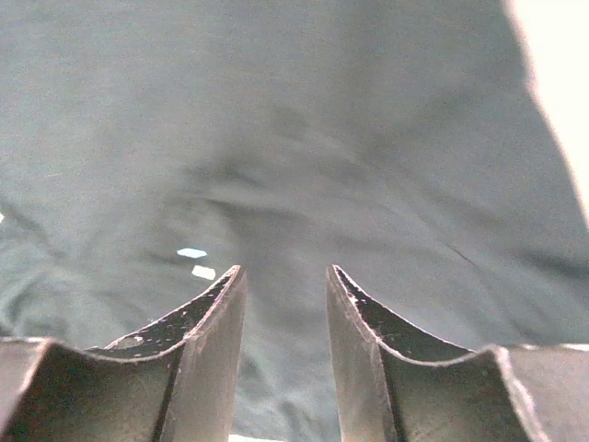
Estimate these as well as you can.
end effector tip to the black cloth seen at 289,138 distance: 4 in.
